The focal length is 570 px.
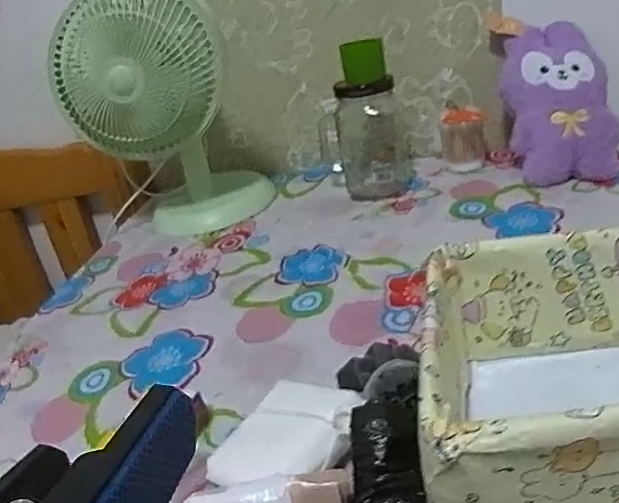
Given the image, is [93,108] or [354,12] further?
[354,12]

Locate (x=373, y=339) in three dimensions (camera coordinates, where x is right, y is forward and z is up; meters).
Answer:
(0.049, 0.440, -0.068)

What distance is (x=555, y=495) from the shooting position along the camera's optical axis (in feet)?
0.711

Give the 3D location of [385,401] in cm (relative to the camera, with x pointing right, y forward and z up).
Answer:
(4.1, 31.0, -8.4)

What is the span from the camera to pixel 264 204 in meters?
0.739

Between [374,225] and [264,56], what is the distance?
12.66 inches

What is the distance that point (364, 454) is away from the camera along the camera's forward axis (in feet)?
0.956

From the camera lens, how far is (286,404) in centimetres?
35.2

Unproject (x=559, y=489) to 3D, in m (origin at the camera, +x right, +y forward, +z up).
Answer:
(0.104, 0.215, -0.105)

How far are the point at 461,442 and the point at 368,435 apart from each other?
9.8 cm

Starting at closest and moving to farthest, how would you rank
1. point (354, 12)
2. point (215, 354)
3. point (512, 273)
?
1. point (512, 273)
2. point (215, 354)
3. point (354, 12)

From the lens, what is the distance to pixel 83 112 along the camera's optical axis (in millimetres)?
623

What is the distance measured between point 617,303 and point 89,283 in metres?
0.561

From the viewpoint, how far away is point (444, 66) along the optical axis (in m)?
0.729

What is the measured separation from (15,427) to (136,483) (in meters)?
0.423

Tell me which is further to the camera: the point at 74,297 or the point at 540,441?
the point at 74,297

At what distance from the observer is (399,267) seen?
529 millimetres

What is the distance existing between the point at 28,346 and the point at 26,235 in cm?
52.7

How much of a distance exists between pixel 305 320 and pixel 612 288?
0.255m

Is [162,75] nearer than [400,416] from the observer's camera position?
No

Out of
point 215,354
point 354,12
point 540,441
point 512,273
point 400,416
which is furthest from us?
point 354,12

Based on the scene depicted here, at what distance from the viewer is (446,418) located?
215mm

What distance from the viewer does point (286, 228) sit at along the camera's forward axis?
0.664 meters
